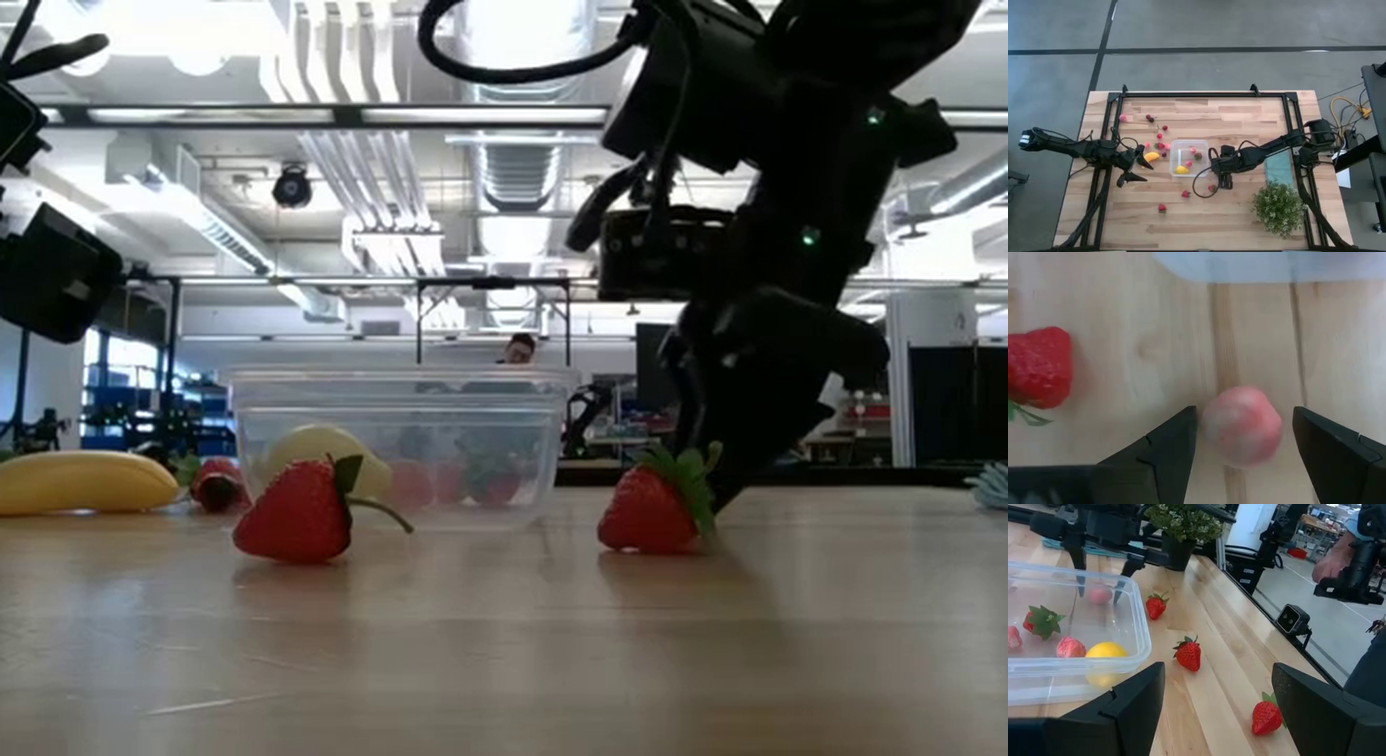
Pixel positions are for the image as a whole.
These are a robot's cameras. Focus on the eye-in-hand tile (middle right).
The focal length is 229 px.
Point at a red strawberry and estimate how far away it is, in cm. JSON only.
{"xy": [1036, 366], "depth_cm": 8.4}
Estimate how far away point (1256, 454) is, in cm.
10.2
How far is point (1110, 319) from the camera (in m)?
0.109
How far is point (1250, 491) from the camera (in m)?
0.111
